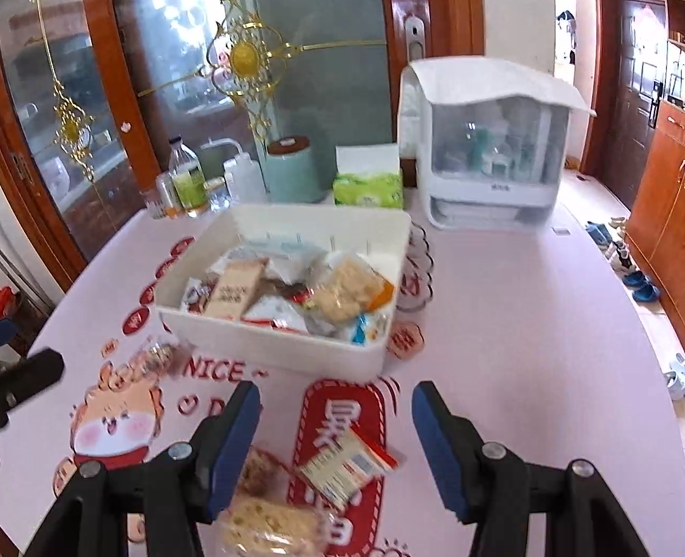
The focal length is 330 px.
Please compute the straight-line distance between the small brown nut snack at (157, 357) and the yellow rice bar at (271, 526). Round it.
Answer:
approximately 0.27 m
Please compute the straight-line distance between the white bin at (276, 343) and the red-white packet at (343, 465). Round it.
Answer:
approximately 0.14 m
Please compute the straight-line distance between the point at (287, 397) and the point at (201, 53). Round it.
Answer:
approximately 0.70 m
